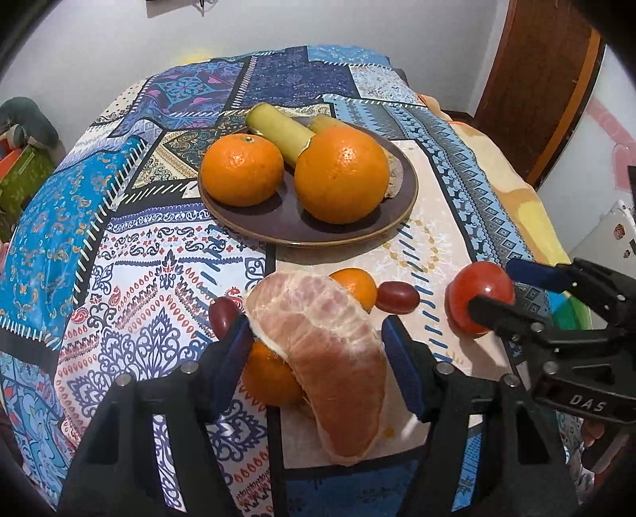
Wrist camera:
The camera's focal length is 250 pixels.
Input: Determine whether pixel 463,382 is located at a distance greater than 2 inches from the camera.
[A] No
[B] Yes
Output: B
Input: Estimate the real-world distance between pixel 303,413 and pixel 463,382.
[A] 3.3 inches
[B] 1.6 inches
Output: A
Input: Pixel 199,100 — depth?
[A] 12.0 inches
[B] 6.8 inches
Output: A
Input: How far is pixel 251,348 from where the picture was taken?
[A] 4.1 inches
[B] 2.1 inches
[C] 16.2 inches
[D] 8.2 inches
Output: A
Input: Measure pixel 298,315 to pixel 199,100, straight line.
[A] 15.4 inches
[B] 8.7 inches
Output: A
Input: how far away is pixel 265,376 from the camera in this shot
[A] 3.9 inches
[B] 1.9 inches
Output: A
